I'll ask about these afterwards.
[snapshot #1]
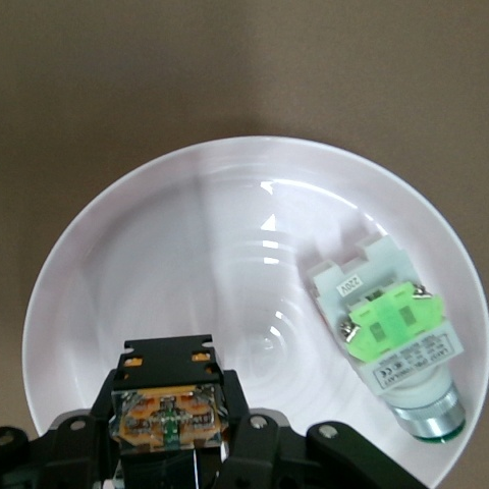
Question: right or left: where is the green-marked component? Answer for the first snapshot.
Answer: Right

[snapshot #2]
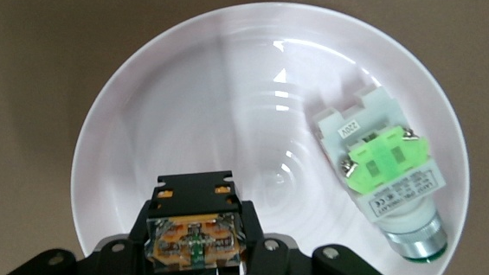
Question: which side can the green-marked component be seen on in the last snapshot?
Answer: Right

